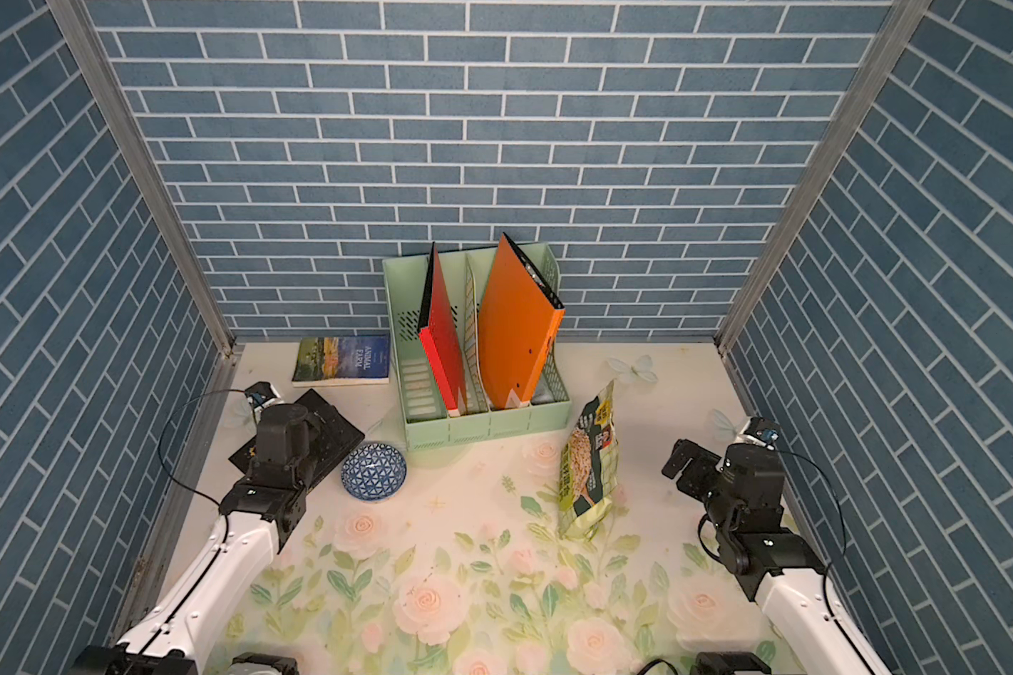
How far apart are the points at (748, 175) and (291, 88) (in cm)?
81.4
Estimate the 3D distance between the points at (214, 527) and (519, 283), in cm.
60.3
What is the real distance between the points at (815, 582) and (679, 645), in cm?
34.0
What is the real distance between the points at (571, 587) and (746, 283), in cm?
76.4
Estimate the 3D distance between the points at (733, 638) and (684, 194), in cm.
77.3
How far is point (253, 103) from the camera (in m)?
0.859
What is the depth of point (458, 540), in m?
0.920
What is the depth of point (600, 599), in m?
0.861
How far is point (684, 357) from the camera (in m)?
1.220
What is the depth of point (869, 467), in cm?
84.3
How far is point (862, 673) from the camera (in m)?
0.460
